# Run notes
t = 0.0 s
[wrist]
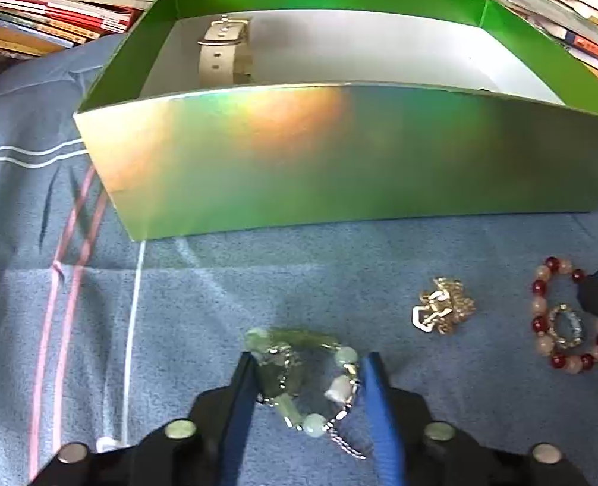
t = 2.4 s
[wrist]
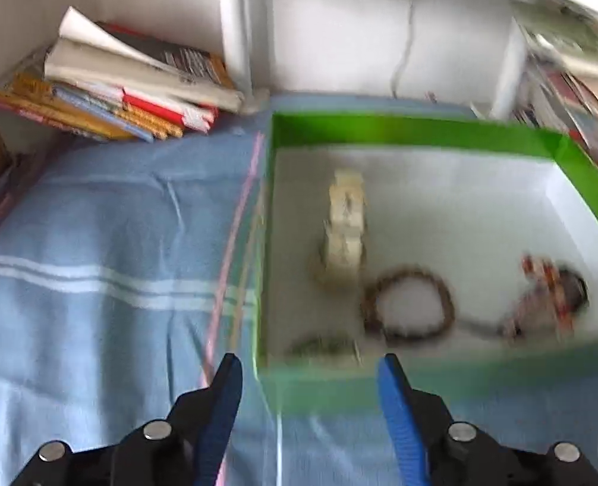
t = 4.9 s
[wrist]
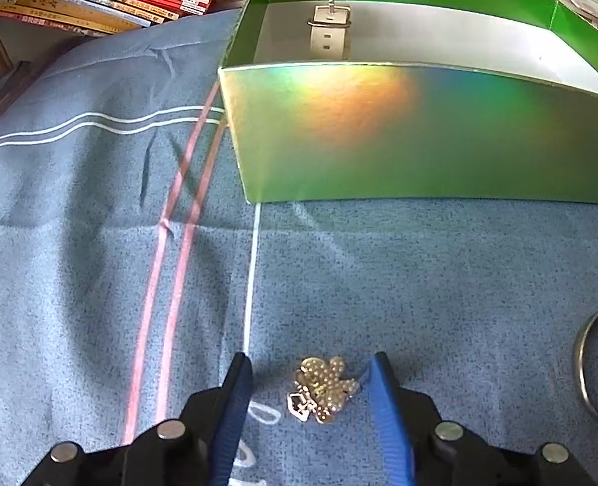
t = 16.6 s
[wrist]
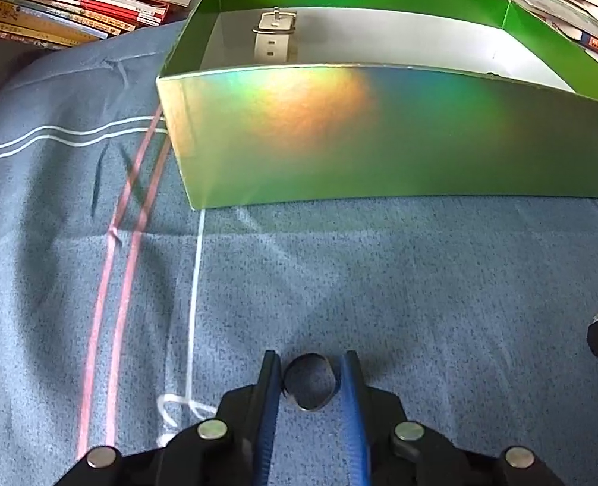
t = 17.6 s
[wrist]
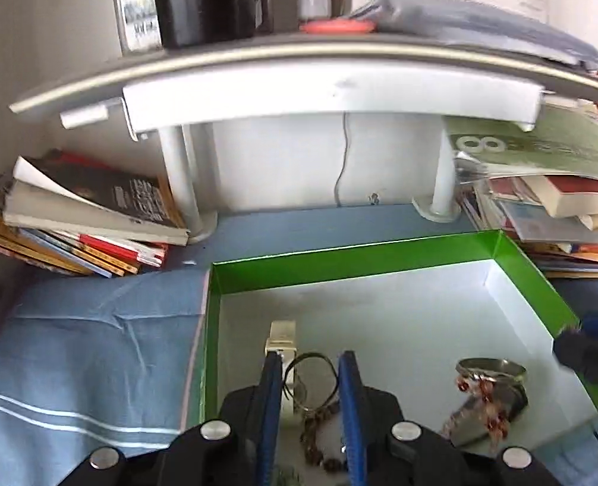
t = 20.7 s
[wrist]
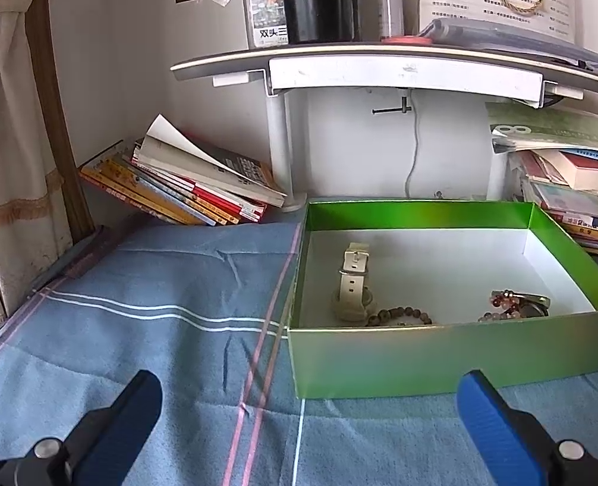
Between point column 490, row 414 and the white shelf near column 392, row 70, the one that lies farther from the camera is the white shelf near column 392, row 70.
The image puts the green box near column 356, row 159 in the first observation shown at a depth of 14 centimeters.
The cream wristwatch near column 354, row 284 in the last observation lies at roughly 30 centimeters from the camera.
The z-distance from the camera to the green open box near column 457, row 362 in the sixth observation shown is 23 centimeters.
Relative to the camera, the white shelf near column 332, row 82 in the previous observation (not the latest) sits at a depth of 18 centimeters.
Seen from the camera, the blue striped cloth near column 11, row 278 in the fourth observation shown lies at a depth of 15 centimeters.
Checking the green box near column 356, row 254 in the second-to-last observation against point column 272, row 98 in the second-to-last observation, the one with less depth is point column 272, row 98 in the second-to-last observation.
